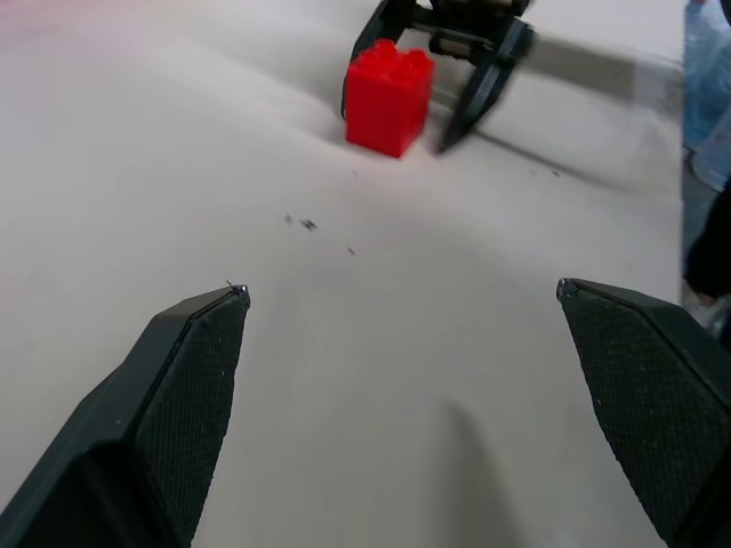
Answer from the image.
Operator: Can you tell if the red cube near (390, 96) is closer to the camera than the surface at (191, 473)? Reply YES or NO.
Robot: NO
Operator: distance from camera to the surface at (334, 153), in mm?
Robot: 223 millimetres
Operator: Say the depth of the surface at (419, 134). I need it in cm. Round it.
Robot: 24 centimetres
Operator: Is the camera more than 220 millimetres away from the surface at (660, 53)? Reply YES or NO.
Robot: YES
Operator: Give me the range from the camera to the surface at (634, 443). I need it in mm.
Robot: 74 millimetres
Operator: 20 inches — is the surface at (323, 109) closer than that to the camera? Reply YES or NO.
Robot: YES
